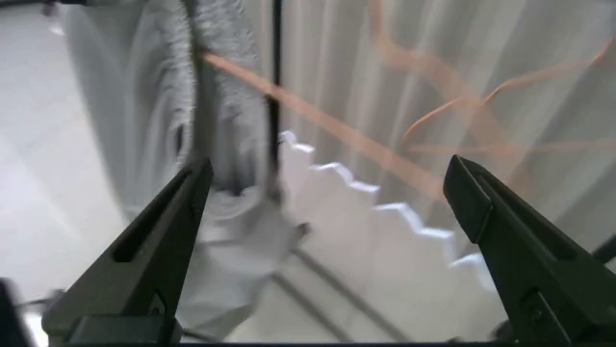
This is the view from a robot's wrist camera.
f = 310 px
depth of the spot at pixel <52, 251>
I'd say 3.9 ft.
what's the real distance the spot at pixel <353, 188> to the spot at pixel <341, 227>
~0.8 ft
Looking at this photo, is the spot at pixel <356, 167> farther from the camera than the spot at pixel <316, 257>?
yep
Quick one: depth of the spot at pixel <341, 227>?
Its depth is about 4.5 ft.
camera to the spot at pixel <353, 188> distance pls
Estimated at 5.1 ft.
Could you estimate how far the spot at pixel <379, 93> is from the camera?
Roughly 4.2 ft.
